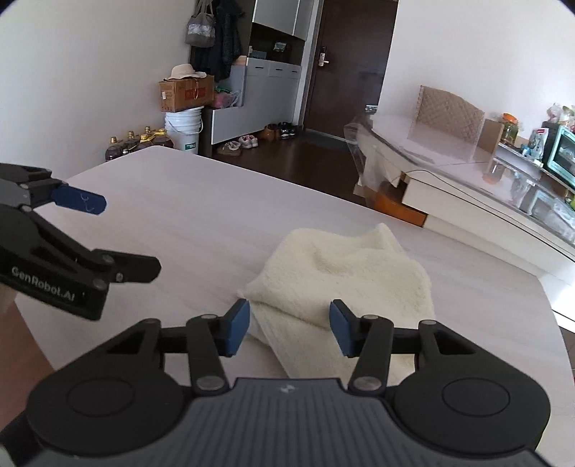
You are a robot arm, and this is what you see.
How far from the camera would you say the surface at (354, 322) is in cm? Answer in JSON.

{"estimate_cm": 10.2}

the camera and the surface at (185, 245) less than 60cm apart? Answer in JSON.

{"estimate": true}

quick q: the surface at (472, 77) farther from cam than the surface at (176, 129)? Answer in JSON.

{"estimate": false}

